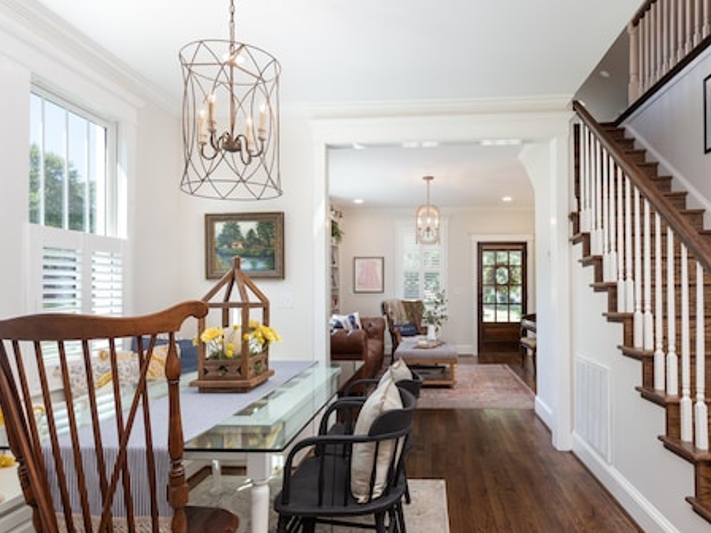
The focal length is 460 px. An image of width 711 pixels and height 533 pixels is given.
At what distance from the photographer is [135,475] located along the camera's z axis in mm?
1424

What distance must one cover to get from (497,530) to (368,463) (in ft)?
3.53

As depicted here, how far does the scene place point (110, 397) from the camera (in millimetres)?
2159

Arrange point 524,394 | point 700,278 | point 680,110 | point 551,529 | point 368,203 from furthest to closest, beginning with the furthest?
point 368,203 > point 524,394 > point 680,110 > point 551,529 > point 700,278

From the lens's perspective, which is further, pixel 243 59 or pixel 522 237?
pixel 522 237

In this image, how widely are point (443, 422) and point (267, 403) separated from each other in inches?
102

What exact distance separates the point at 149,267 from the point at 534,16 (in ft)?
9.76

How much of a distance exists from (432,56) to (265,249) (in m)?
1.87

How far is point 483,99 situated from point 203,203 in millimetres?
2337

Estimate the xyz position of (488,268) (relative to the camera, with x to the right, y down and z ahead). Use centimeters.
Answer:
(249, 5, 843)

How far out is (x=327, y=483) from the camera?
72.3 inches

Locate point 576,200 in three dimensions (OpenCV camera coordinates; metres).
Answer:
(1.71, -0.51, 3.45)

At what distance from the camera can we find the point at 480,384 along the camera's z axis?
5.51 metres

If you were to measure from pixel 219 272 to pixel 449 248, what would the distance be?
5.46m

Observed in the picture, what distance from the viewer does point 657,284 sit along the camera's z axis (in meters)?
2.15

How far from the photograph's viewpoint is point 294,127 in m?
3.76

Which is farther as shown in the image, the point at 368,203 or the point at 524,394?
the point at 368,203

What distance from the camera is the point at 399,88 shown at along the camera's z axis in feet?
10.9

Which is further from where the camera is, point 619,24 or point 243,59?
point 243,59

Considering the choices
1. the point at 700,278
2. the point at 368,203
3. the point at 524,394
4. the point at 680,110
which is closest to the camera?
the point at 700,278

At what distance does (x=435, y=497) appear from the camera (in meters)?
2.62

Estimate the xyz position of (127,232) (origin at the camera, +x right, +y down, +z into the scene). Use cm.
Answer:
(-152, -22, 330)

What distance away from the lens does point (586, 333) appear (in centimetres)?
315
